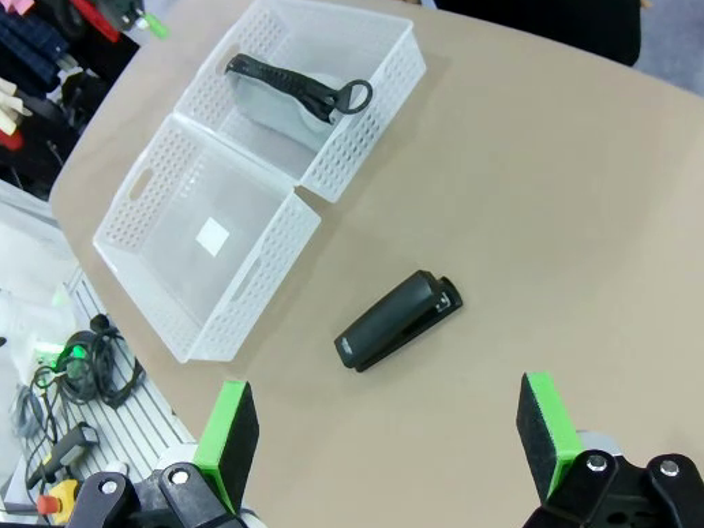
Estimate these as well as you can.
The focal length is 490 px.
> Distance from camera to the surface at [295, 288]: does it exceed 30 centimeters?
yes
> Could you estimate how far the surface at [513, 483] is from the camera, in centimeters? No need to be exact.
37 centimeters, roughly.
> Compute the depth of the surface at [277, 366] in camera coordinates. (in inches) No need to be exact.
Close to 20 inches.
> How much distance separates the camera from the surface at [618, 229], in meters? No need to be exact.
It's about 0.39 meters away.
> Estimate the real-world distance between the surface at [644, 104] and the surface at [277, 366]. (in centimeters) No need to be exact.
My estimate is 46 centimeters.
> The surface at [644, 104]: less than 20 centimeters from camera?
no
